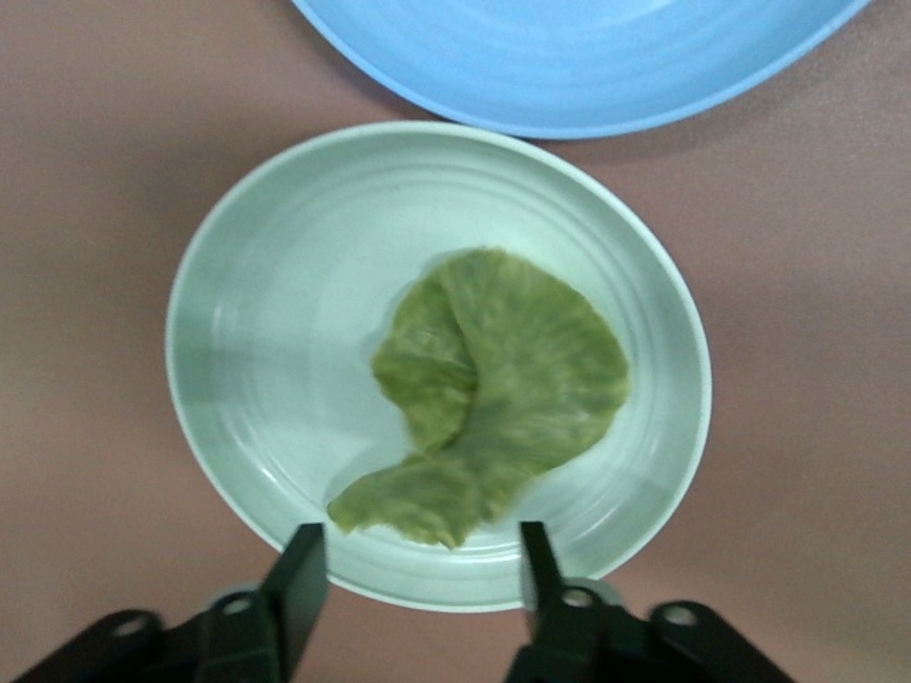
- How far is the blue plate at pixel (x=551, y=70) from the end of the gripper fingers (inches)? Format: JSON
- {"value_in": 5.9}
